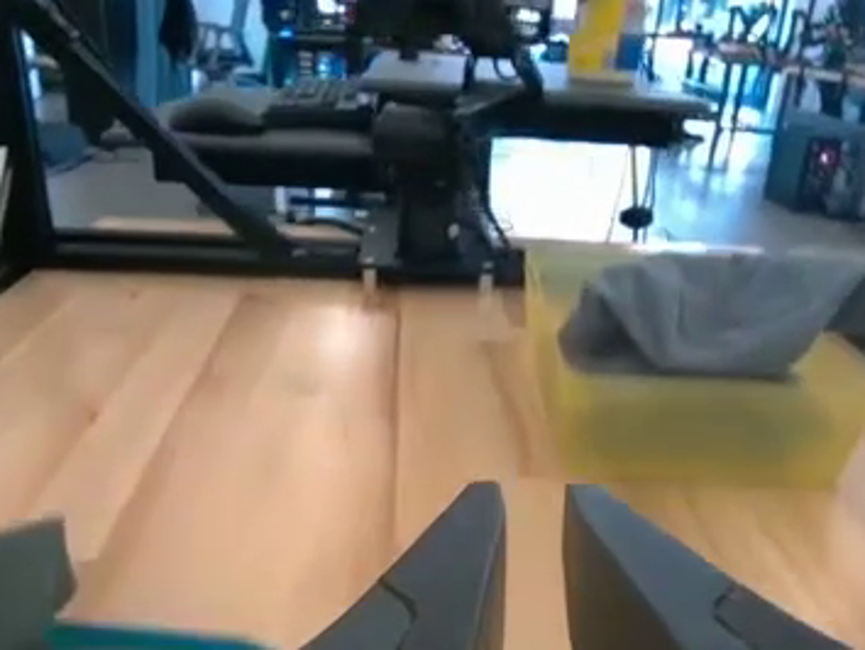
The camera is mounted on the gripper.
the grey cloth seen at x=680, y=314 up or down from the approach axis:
down
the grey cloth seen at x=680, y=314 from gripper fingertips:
38.2 centimetres
